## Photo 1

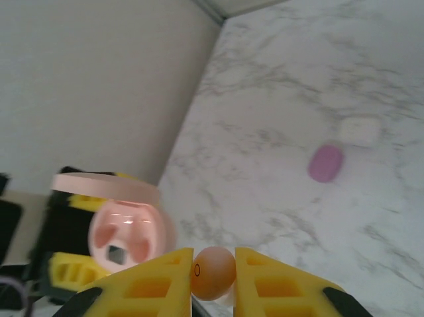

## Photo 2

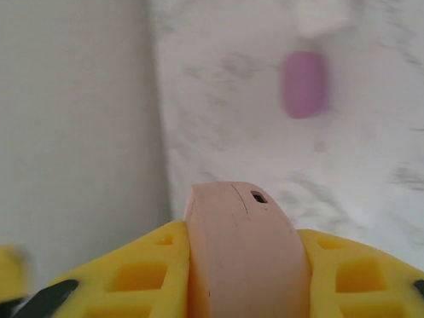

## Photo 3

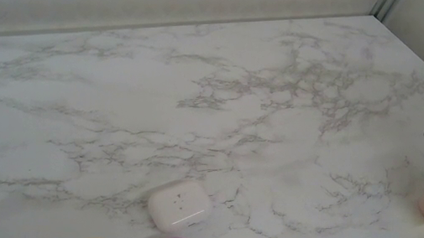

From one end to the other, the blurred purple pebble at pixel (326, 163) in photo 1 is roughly 6.1cm.
